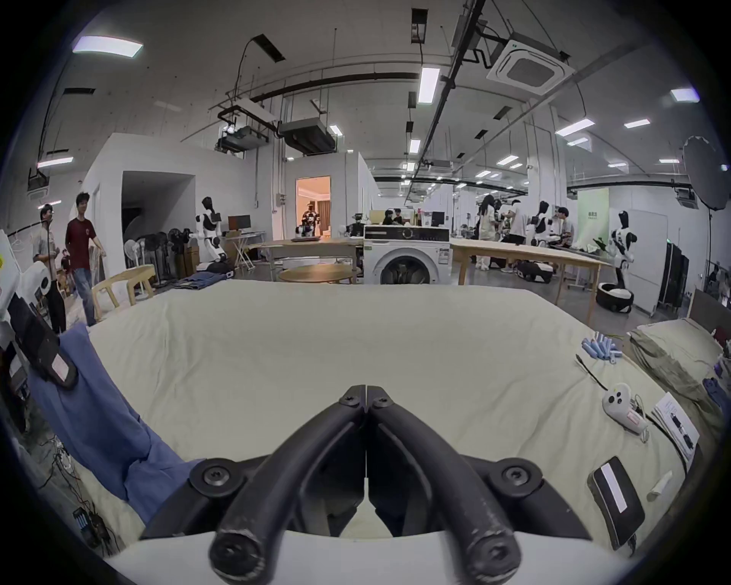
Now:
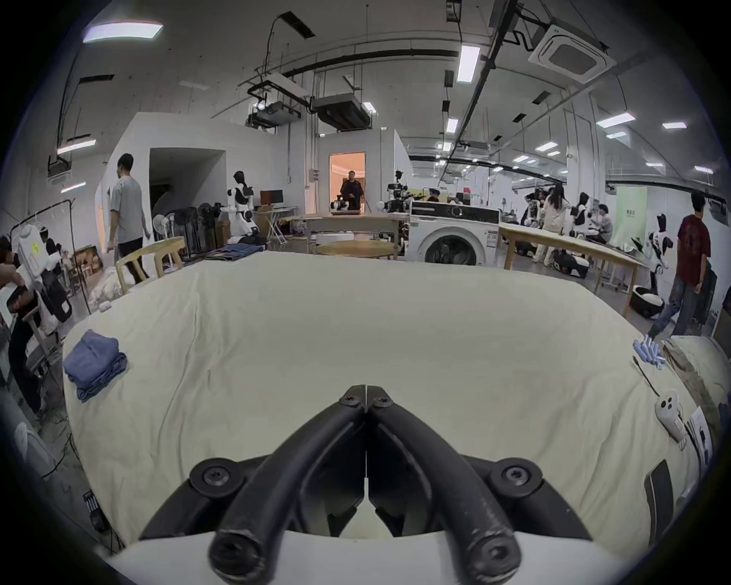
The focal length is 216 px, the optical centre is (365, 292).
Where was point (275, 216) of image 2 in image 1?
[242, 242]
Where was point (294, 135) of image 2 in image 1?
[262, 159]
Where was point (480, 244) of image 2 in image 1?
[432, 262]
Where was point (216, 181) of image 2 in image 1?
[186, 206]
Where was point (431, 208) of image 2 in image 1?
[383, 232]
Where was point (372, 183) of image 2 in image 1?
[338, 206]
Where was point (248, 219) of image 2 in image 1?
[216, 246]
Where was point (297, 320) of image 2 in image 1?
[248, 342]
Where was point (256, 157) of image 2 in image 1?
[224, 182]
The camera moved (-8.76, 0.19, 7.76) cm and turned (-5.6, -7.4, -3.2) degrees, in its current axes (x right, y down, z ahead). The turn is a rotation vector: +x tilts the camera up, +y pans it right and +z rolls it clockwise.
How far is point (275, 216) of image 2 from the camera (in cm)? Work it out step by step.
Same point in image 1: (242, 242)
Lens distortion: too large to triangulate
Depth ~ 459.7 cm
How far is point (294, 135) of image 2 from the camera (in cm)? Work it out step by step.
Same point in image 1: (262, 159)
Lens distortion: too large to triangulate
Depth ~ 492.0 cm
